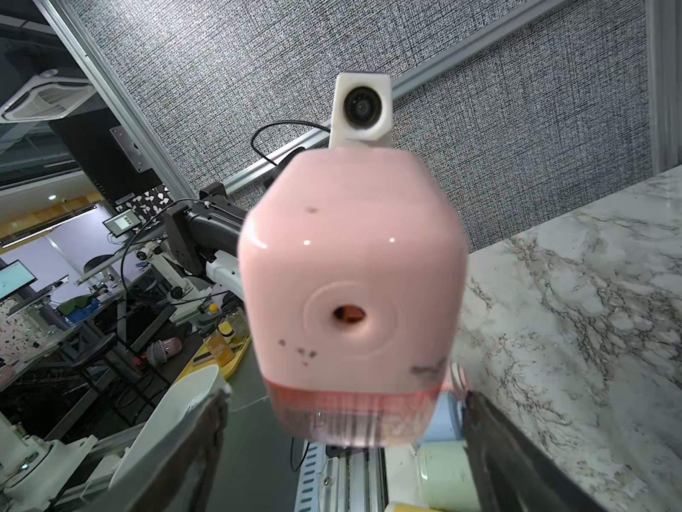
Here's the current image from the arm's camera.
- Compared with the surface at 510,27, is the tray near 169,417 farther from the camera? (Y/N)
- Y
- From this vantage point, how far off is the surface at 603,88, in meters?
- 0.59 meters
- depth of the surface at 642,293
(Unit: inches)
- 16 inches
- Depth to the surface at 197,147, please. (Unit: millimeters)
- 675 millimeters
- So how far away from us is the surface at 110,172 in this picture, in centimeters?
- 73 centimeters
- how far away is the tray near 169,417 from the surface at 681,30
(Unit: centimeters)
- 130 centimeters
